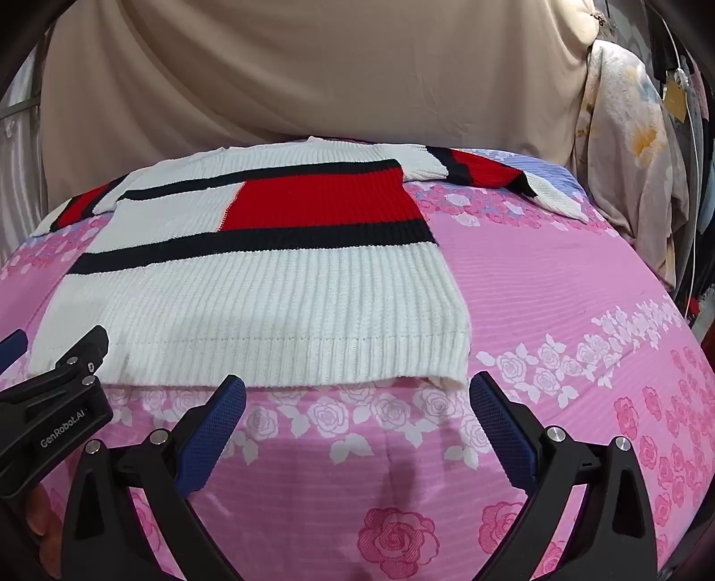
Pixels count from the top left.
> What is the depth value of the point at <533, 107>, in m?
0.429 m.
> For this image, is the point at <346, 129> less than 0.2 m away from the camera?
Nope.
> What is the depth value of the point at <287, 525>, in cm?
9.0 cm.
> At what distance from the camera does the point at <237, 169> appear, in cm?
39.4 cm.
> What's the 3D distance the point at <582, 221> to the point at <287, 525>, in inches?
23.8 in.
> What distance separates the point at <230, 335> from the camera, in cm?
16.3 cm.
